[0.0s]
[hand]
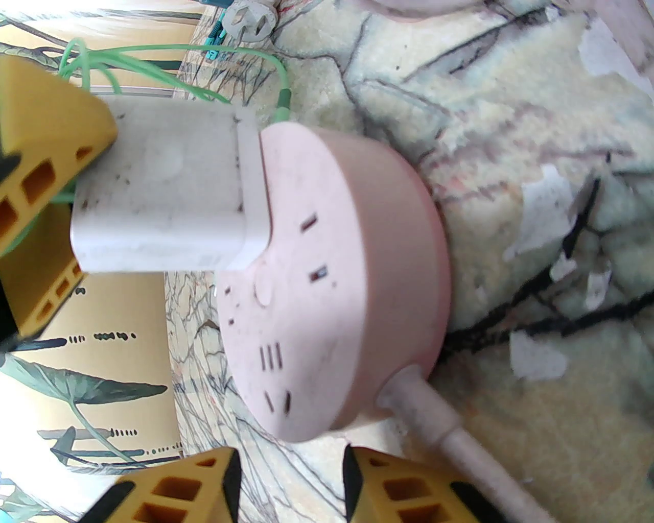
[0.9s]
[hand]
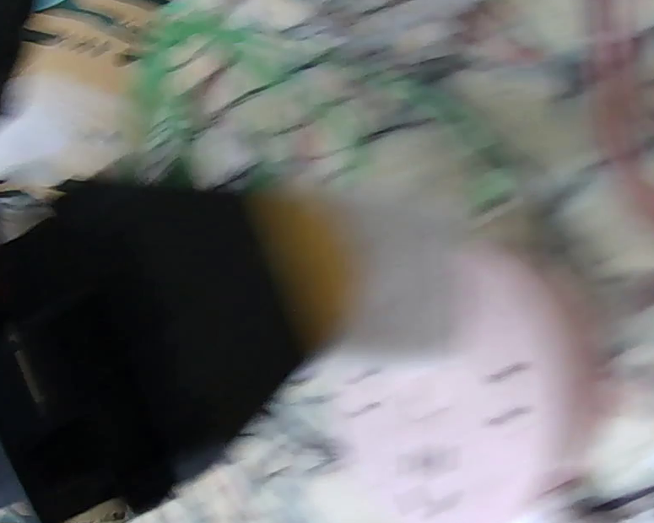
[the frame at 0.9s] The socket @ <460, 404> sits 20.4 cm from the camera.
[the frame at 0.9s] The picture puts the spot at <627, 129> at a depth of 15.6 cm.
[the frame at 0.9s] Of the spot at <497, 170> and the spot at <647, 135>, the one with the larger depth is the spot at <497, 170>.
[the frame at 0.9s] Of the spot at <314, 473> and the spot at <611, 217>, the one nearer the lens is the spot at <611, 217>.
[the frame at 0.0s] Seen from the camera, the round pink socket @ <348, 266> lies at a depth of 7.0 cm.
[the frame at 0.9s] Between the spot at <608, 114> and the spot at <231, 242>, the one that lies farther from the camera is the spot at <608, 114>.
